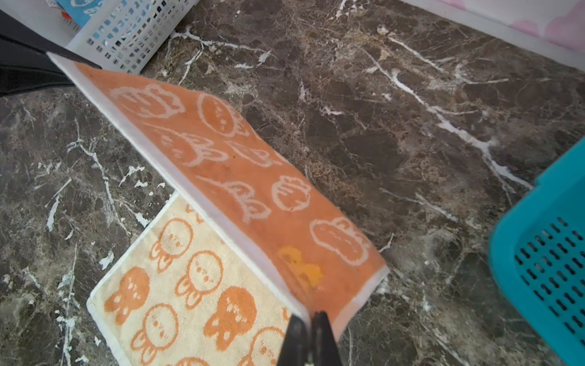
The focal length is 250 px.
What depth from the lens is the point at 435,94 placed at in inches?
11.30

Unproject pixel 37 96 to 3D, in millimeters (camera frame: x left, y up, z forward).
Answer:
(450, 144, 475)

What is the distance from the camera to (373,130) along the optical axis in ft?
0.97

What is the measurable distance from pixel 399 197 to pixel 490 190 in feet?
0.29

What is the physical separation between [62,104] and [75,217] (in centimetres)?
19.9

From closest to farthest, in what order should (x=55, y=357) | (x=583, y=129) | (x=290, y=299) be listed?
(x=290, y=299), (x=583, y=129), (x=55, y=357)

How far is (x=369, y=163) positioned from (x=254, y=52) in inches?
8.97

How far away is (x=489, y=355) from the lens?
0.720ft

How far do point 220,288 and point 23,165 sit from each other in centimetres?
41.0

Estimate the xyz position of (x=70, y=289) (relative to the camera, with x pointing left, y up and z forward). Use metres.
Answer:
(0.299, -0.135, 0.360)

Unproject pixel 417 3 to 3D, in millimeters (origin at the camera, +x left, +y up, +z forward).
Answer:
(-165, 221, 322)

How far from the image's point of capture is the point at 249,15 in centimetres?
39.1

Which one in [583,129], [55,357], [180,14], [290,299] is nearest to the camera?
[290,299]

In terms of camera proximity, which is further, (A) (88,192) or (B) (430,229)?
(A) (88,192)

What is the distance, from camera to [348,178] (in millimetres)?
292

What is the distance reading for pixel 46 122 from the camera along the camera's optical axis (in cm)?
45.2

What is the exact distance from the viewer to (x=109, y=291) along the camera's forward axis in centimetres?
33.8

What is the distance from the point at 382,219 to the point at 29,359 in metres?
0.48

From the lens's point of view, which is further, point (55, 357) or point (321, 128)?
point (55, 357)

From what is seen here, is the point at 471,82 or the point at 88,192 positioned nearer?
the point at 471,82

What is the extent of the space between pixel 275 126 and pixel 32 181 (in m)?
0.41

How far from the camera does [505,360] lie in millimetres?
215

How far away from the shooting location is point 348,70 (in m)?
0.32
